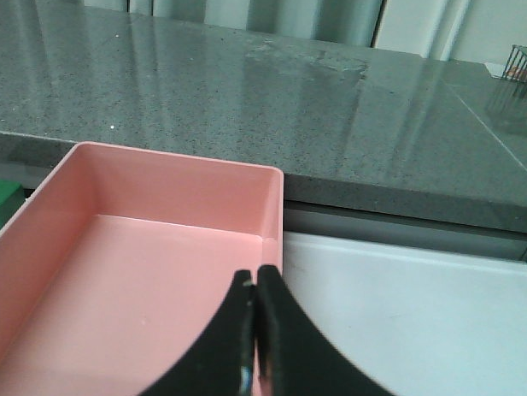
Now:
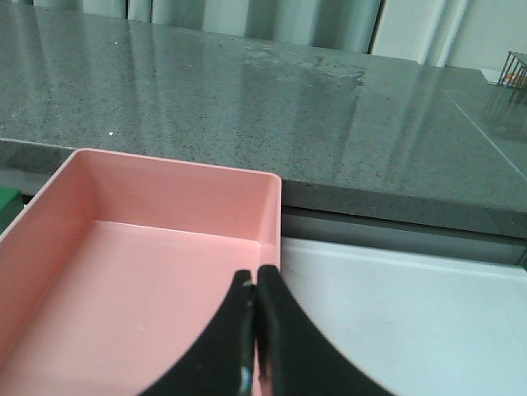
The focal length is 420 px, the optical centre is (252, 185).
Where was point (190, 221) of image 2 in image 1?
[191, 215]
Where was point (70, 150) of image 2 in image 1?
[71, 144]
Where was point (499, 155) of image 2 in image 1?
[502, 149]
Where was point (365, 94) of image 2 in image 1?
[367, 88]
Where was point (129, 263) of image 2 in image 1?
[131, 256]
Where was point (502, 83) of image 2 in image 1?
[506, 77]
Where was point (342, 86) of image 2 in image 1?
[344, 80]
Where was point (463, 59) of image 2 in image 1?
[466, 53]
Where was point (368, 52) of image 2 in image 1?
[371, 46]
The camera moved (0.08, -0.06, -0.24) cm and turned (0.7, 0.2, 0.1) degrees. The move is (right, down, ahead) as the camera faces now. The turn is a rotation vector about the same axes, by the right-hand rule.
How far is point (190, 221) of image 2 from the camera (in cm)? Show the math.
Same point in image 1: (191, 215)
Lens distortion: small
Without the rotation = (191, 215) rotated by (-0.7, -0.2, -0.1) degrees = (190, 220)
Shift in y = 220 - 221 = -1 px, too small to triangulate
Estimated depth ~ 52.4 cm
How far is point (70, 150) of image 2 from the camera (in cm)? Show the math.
Same point in image 1: (71, 144)
Lens distortion: small
Without the rotation = (71, 144) rotated by (-0.7, -0.2, -0.1) degrees = (69, 149)
Shift in x = 69 - 70 = -1 px, too small to triangulate
Estimated depth ~ 49.4 cm
